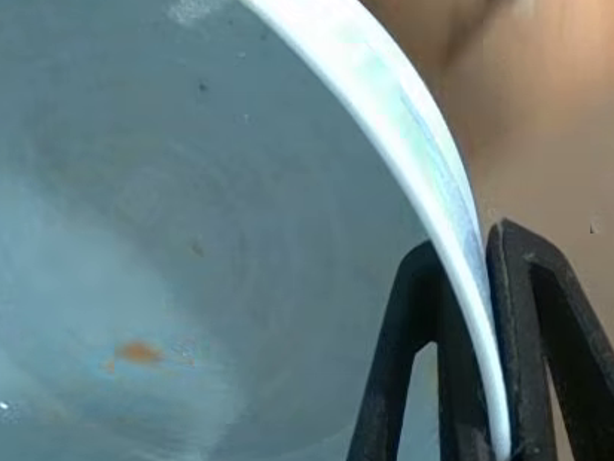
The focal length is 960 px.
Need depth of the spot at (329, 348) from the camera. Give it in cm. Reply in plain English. 18.6 cm from the camera.
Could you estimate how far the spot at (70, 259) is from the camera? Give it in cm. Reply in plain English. Maybe 18.7 cm.
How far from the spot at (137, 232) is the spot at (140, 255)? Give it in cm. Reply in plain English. It's about 0.4 cm.
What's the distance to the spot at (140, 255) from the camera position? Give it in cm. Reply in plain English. It's about 18.5 cm away.
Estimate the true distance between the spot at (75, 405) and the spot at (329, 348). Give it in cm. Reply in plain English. Close to 5.2 cm.
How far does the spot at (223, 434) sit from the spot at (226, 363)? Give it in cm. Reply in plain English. Around 1.7 cm, point to point.
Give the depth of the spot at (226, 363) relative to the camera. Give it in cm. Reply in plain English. Roughly 19.2 cm.
